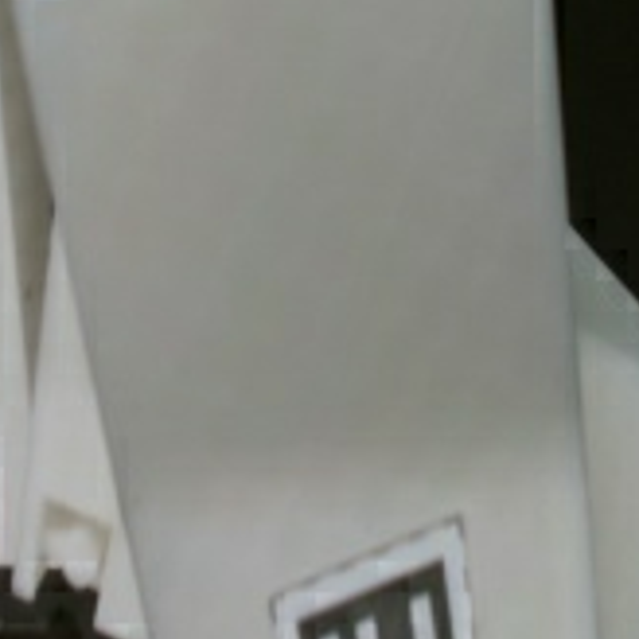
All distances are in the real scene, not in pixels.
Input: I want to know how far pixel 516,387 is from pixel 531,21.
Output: 2.4 cm
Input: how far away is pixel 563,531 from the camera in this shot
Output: 7.6 cm
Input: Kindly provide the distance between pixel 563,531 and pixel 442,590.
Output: 1.6 cm
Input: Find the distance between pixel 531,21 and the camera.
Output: 6.6 cm
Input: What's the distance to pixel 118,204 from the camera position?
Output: 7.1 cm
